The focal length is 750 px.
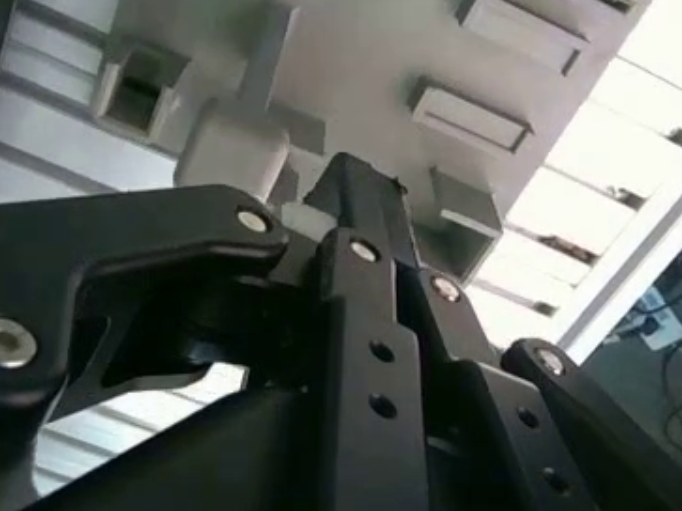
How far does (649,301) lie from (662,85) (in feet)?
3.657

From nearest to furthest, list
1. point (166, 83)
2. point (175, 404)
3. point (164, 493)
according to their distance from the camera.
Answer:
point (164, 493), point (166, 83), point (175, 404)

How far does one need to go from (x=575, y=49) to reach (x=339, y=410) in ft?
0.961

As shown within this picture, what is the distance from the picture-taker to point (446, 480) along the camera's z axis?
92 mm

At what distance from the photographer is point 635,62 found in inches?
13.97

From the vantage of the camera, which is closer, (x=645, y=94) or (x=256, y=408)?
(x=256, y=408)

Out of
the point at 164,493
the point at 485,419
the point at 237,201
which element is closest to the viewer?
the point at 164,493

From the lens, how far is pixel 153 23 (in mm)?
336

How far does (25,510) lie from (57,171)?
35.1cm

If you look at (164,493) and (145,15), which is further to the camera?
(145,15)

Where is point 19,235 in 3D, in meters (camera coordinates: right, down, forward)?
(-0.039, -0.002, 0.088)

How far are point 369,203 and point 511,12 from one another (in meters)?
0.205

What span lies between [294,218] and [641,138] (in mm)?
290

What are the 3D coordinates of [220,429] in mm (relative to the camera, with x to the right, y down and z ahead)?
(-13, 19, 82)

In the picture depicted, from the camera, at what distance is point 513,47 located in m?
0.333

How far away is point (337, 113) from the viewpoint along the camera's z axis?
35.9cm

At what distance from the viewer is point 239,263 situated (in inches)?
4.47

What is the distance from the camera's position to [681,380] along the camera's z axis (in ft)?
5.012

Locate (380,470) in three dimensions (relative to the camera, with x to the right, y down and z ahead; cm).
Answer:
(0.4, 2.2, 7.6)

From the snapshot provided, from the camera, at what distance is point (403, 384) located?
93 millimetres

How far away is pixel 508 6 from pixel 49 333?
28.8 cm

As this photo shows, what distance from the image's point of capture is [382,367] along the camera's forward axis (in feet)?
0.309

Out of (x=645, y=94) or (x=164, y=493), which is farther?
(x=645, y=94)
